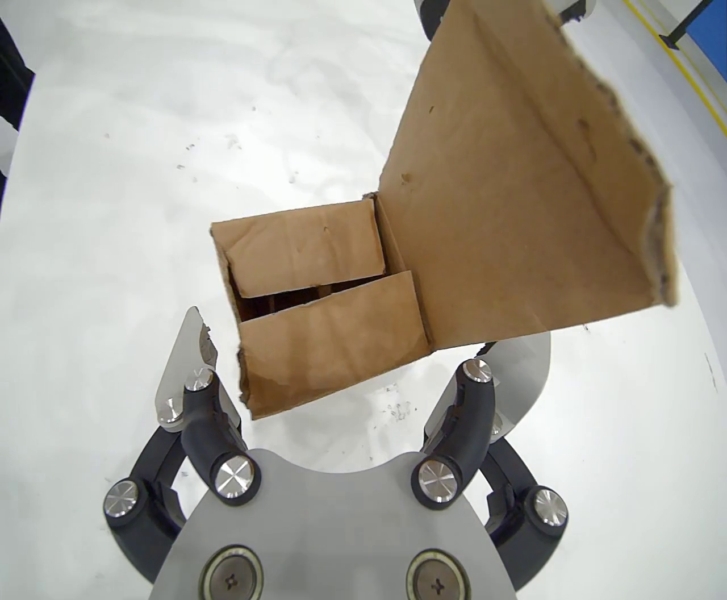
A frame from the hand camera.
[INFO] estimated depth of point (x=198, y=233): 21 centimeters
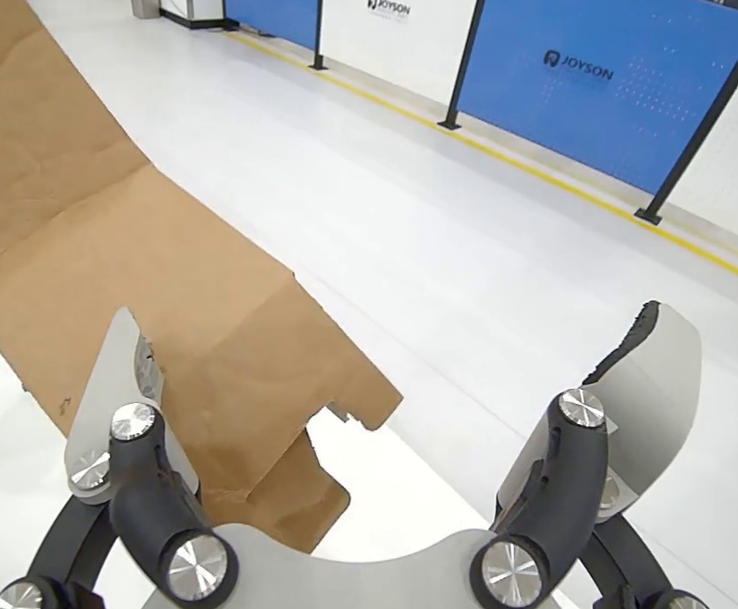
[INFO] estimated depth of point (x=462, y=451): 120 centimeters
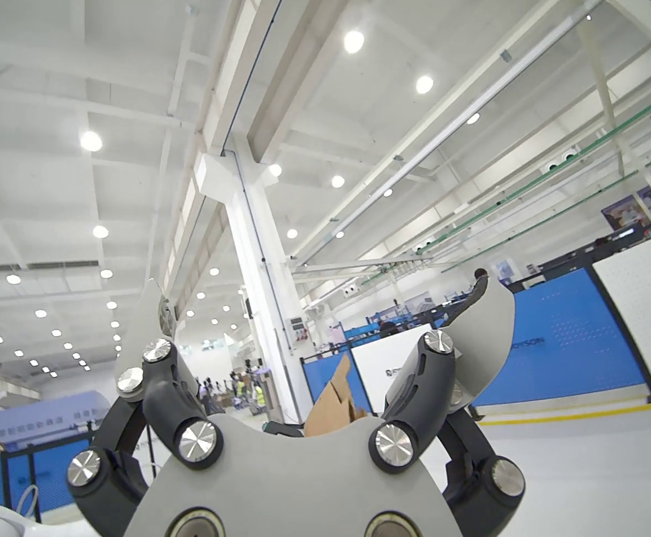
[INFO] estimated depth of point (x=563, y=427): 197 centimeters
